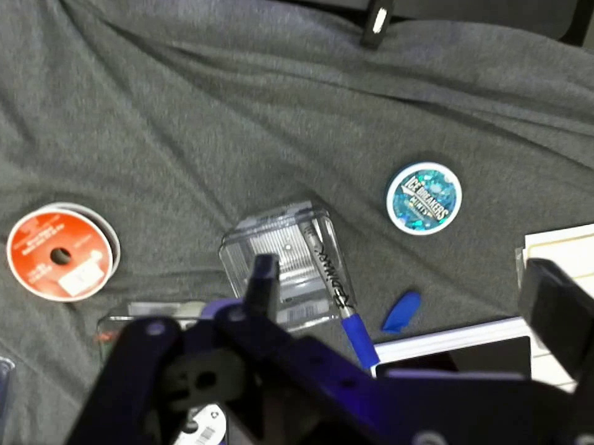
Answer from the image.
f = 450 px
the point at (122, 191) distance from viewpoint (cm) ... 47.3
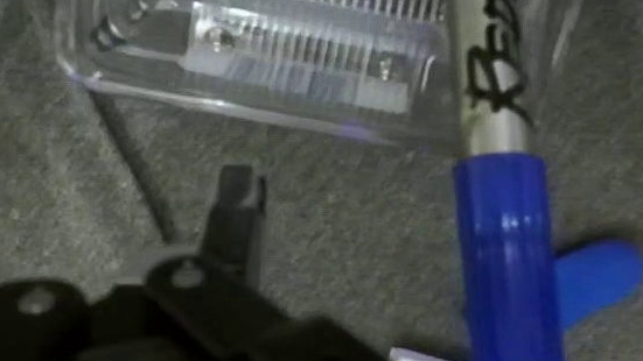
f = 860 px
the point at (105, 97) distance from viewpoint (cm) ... 27.7
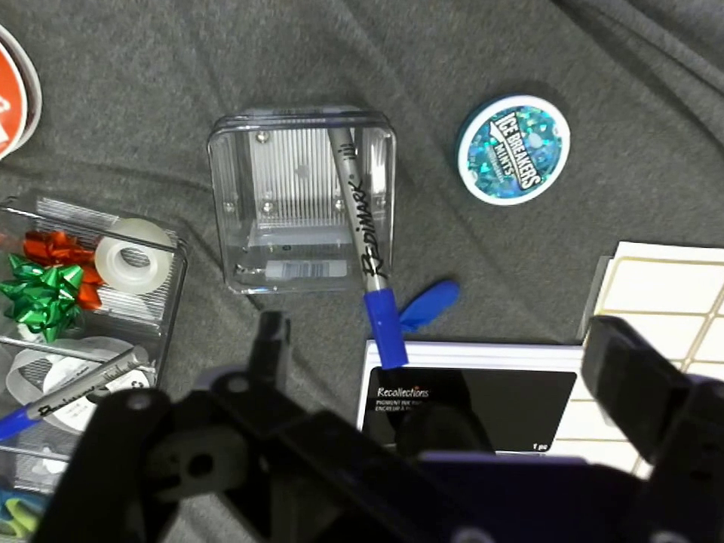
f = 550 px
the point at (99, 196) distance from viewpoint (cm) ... 39.7
